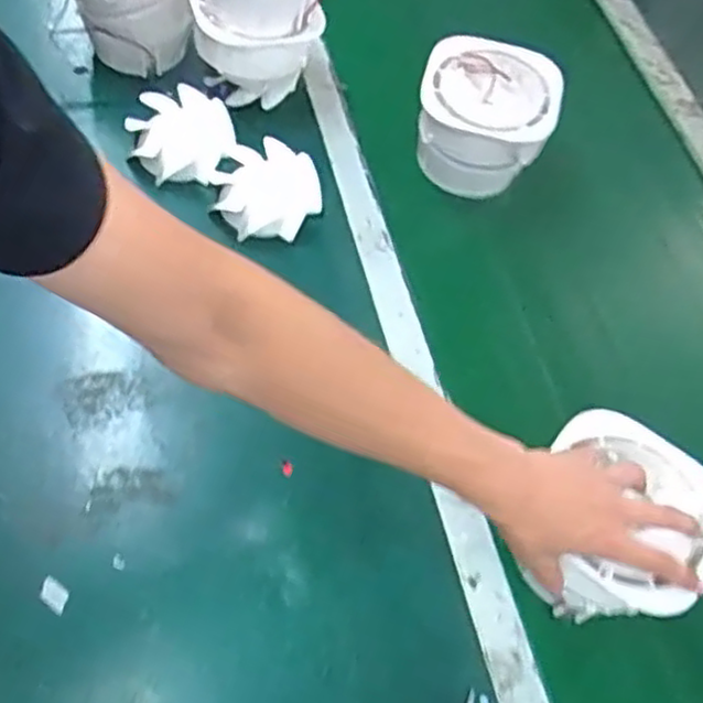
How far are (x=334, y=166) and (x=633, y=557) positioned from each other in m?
0.544

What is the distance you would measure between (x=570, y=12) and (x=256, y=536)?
960 millimetres

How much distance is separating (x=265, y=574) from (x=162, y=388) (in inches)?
7.84

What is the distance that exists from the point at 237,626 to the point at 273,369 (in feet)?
0.985

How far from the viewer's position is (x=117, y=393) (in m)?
0.673

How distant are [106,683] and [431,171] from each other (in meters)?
0.630

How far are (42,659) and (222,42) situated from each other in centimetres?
63.2

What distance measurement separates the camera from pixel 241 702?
1.848 ft

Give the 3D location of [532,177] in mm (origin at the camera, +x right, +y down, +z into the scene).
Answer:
(235, -227, 1046)

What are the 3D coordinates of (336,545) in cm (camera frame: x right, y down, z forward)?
(-1.4, 16.5, 63.8)

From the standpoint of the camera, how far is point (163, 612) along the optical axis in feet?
1.930

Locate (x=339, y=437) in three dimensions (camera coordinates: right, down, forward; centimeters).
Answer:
(-0.8, 5.1, 44.4)

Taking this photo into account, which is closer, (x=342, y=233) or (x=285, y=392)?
(x=285, y=392)

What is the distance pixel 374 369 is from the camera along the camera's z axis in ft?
1.391

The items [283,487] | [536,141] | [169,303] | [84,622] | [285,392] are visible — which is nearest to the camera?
[169,303]

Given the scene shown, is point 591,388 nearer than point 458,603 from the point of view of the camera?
No

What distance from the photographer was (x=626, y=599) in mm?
561

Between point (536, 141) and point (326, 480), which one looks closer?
point (326, 480)

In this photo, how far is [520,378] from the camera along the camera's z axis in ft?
2.809

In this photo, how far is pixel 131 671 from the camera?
560 mm

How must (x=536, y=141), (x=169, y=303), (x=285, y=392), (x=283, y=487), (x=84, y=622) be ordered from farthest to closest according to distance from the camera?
(x=536, y=141)
(x=283, y=487)
(x=84, y=622)
(x=285, y=392)
(x=169, y=303)

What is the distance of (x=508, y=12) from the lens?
1.368 metres

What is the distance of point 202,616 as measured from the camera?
0.592 meters
